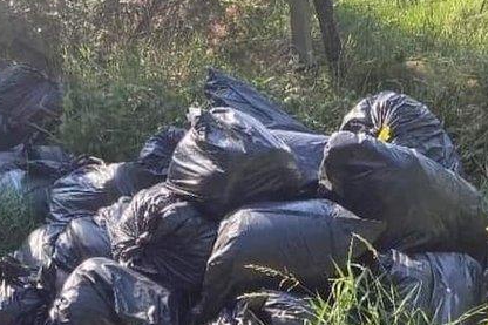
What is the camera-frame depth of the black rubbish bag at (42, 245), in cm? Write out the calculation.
Edge pixels: (58, 224), (26, 265)
True span across the view ~ 21.5 cm
Span in pixels = sqrt((58 - 26)**2 + (265 - 224)**2) = 52 px
Focal length ~ 900 px
Depth = focal length * true span / span in pixels = 900 * 21.5 / 52 = 372.1 cm
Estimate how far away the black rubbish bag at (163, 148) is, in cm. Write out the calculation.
Edge pixels: (177, 124), (153, 176)
True span across the view ~ 24.6 cm
Span in pixels = sqrt((177 - 153)**2 + (176 - 124)**2) = 57 px
Depth = focal length * true span / span in pixels = 900 * 24.6 / 57 = 388.4 cm
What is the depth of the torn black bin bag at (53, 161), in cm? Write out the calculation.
Edge pixels: (25, 163), (76, 163)
True span across the view ~ 24.4 cm
Span in pixels = 76 - 25 = 51 px
Depth = focal length * true span / span in pixels = 900 * 24.4 / 51 = 430.6 cm
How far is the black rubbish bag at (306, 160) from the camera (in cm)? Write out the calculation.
Edge pixels: (278, 129), (312, 193)
True span across the view ~ 28.7 cm
Span in pixels = sqrt((312 - 278)**2 + (193 - 129)**2) = 72 px
Depth = focal length * true span / span in pixels = 900 * 28.7 / 72 = 358.8 cm
